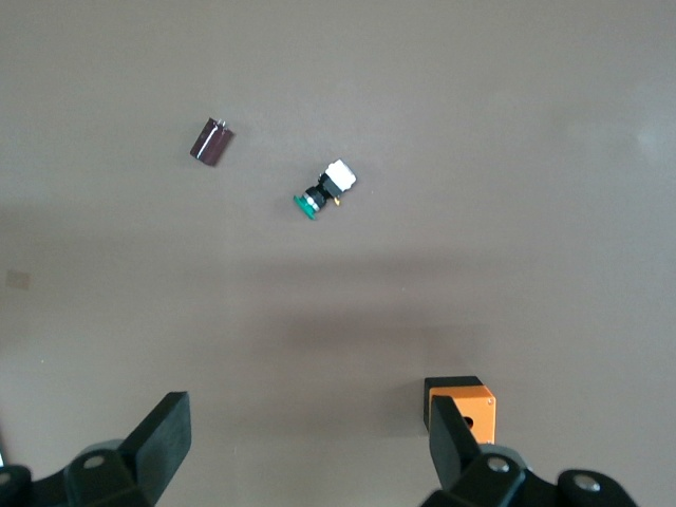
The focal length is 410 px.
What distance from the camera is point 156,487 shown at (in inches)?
4.75

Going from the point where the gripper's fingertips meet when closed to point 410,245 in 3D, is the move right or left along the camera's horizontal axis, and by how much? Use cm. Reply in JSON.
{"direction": "right", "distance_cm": 10.3}

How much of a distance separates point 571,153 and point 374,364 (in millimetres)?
384

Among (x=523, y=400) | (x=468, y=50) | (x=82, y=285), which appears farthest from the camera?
(x=523, y=400)

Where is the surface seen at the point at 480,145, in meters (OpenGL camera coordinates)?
(0.179, 0.141, -0.524)

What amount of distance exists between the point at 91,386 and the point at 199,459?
0.182 metres

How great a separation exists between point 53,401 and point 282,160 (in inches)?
18.20

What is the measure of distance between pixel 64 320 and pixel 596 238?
725 millimetres

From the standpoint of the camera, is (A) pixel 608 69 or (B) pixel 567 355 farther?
(B) pixel 567 355

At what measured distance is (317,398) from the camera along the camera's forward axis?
571 millimetres

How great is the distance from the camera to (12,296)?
21.23 inches

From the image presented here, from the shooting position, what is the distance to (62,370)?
21.90 inches

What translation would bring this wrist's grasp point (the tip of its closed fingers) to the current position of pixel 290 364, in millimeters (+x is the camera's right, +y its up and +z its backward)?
(-58, -91, -399)

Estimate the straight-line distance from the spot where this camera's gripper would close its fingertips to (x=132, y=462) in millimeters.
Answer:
70

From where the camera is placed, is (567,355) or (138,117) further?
(567,355)

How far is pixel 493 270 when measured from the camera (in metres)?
0.550

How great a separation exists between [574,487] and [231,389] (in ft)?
1.743

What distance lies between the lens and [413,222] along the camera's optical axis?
0.537 m

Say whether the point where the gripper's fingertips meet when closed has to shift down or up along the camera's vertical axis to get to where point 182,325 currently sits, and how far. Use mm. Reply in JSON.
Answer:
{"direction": "down", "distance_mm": 36}

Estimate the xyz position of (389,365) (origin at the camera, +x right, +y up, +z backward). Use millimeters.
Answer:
(67, -154, -567)

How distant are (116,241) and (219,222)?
13.7 centimetres

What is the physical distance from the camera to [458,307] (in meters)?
0.557

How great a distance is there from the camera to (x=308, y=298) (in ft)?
1.803

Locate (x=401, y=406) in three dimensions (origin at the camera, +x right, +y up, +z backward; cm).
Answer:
(8.6, -21.3, -57.6)

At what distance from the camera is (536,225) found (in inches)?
21.33

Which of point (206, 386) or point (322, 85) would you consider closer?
point (322, 85)

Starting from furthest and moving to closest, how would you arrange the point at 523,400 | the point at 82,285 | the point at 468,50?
the point at 523,400 > the point at 82,285 > the point at 468,50
